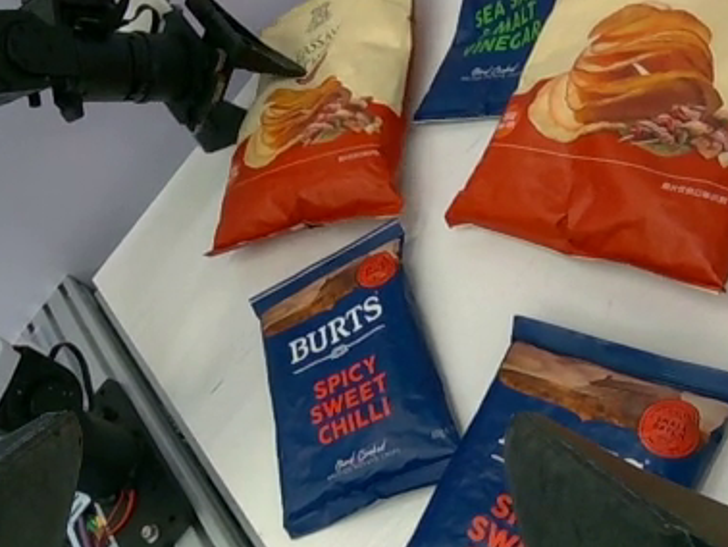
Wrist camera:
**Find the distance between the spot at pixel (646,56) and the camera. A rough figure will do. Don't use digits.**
Forty-five centimetres.

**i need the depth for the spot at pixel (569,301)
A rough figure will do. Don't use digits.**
Forty-seven centimetres.

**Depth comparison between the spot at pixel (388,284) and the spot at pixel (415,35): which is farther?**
The spot at pixel (415,35).

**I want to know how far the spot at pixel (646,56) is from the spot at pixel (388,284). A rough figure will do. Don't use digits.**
Twenty-one centimetres.

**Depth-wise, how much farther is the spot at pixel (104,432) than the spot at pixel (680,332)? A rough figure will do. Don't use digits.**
Sixteen centimetres.

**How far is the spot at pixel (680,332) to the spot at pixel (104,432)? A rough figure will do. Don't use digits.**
Forty-two centimetres.

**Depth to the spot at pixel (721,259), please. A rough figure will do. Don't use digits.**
Forty centimetres.

